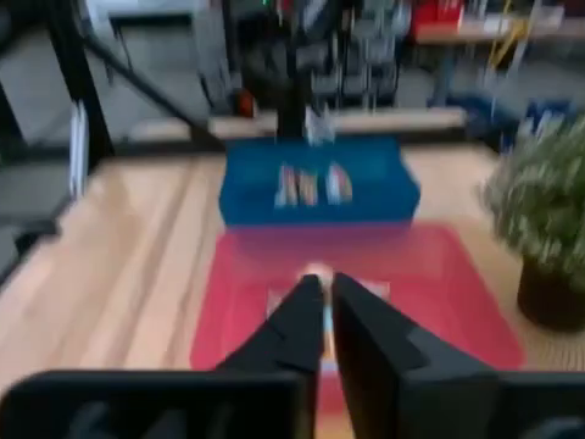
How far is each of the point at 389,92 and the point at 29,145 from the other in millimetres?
1821

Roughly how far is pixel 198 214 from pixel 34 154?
400mm

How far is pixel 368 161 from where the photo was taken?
616 mm

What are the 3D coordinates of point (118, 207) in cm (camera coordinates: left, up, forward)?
(26.7, 1.8, 59.8)

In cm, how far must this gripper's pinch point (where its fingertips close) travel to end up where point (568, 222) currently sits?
26.2

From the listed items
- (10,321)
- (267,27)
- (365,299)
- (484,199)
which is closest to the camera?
(365,299)

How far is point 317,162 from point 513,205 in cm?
34.2

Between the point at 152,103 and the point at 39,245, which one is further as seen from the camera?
the point at 152,103

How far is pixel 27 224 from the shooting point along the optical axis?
560 millimetres

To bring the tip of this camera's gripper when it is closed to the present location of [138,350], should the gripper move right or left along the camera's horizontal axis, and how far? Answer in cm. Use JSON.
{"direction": "left", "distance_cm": 16.0}

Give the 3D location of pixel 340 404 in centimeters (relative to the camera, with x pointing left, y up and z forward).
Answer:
(-3.7, -14.3, 30.5)

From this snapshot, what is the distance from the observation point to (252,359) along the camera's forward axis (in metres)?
0.061

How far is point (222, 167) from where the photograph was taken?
695 mm

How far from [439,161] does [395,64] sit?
156.4 cm

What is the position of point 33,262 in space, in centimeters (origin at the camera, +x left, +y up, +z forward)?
(33.3, -5.5, 49.6)

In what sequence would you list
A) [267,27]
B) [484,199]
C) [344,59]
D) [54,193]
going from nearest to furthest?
[484,199], [267,27], [54,193], [344,59]

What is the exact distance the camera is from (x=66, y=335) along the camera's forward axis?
1.304 ft

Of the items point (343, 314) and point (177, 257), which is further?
point (177, 257)

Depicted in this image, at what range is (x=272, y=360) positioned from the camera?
0.060m

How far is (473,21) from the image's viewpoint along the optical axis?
2.101 metres

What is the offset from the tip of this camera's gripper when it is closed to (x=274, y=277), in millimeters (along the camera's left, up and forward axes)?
(29, -48, 345)

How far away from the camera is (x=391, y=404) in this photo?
0.204 ft

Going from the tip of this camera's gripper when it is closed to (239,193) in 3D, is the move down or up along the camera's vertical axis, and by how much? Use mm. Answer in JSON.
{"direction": "up", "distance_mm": 60}

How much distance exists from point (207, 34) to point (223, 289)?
91.34 inches

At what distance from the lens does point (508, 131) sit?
2.377 feet

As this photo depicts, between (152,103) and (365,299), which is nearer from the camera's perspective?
(365,299)

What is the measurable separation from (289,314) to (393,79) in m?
2.230
